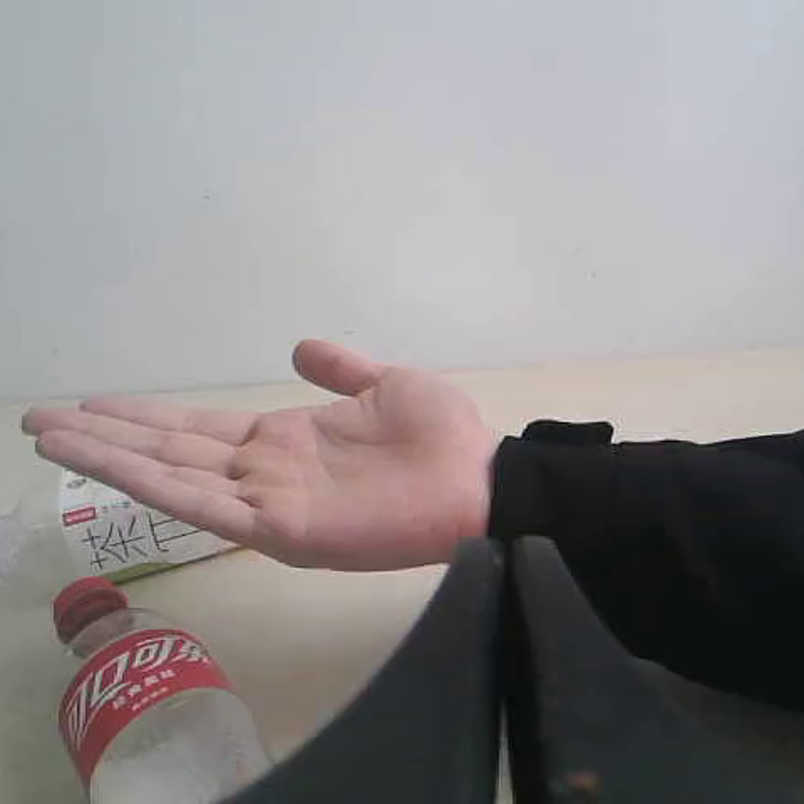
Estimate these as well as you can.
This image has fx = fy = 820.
- How far do the fingertips need to slide left or right to match up with the red-label bottle?
- Left by 132 millimetres.
- Q: Based on the wrist camera image, which vertical direction must the end effector shift to point directly at the red-label bottle?
- Down.
- The red-label bottle: still ahead of the fingertips after they advance 90 millimetres in the direction they face? Answer yes or no.
- Yes.
